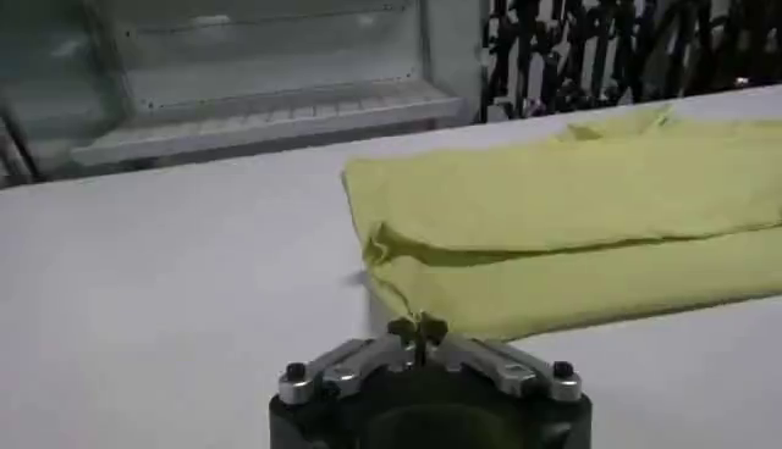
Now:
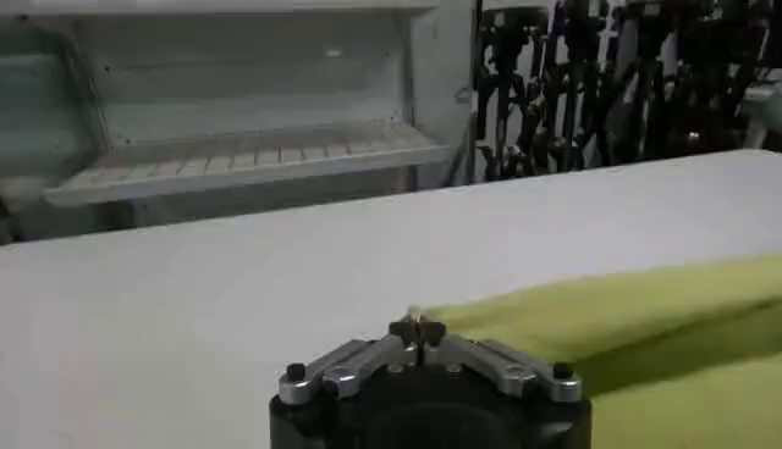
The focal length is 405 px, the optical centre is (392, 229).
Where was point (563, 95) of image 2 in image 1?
[592, 42]
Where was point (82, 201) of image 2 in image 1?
[107, 160]
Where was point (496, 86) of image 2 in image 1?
[517, 35]
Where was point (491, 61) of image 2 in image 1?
[512, 8]
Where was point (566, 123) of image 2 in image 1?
[595, 74]
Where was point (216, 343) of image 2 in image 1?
[184, 261]
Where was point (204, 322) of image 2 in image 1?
[178, 245]
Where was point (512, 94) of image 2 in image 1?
[533, 42]
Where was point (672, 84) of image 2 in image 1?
[721, 28]
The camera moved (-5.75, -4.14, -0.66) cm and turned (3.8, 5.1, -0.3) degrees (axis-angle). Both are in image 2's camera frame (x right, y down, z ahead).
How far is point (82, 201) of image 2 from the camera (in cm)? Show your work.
Match in image 1: (107, 160)
Lens distortion: small
Without the rotation = (107, 160) rotated by (-3.8, -5.1, 0.3) degrees = (53, 182)
Disparity in x = 53 - 82 = -29 px
Pixels from centre = 53 - 392 = -339 px
Depth = (focal length * move right - pixels from centre * move ahead) / disparity = (405 * (-5.75) - (-339) * (-0.66)) / (-29) = (-2328.75 - 223.74) / (-29) = -2552.49 / (-29) = 88.0 cm
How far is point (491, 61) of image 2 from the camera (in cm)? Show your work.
Match in image 1: (512, 8)
Lens distortion: small
Without the rotation = (512, 8) rotated by (-3.8, -5.1, 0.3) degrees = (472, 46)
Disparity in x = 472 - 491 = -19 px
Pixels from centre = 472 - 392 = 80 px
Depth = (focal length * move right - pixels from centre * move ahead) / disparity = (405 * (-5.75) - 80 * (-0.66)) / (-19) = (-2328.75 - (-52.8)) / (-19) = -2275.95 / (-19) = 119.8 cm
